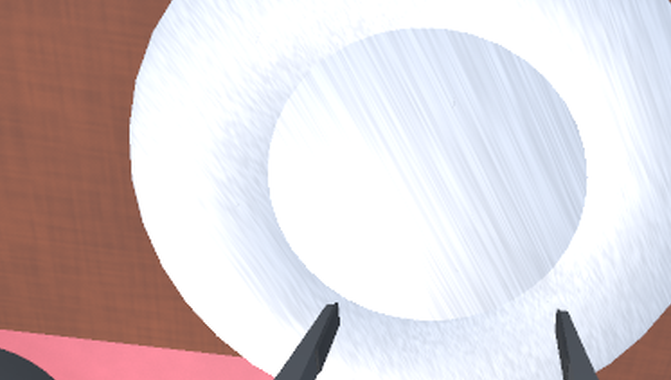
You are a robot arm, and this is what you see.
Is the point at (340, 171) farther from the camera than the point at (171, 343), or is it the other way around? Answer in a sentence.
Between the point at (340, 171) and the point at (171, 343), the greater distance from the camera belongs to the point at (171, 343).
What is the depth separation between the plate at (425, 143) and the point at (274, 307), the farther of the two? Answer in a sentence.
The offset in depth of the point at (274, 307) relative to the plate at (425, 143) is 1.7 in.
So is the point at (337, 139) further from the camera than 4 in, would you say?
yes
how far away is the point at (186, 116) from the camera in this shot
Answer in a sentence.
The point at (186, 116) has a depth from the camera of 9.3 in.
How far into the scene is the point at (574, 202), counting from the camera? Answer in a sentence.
The point at (574, 202) is at a depth of 8.7 in.
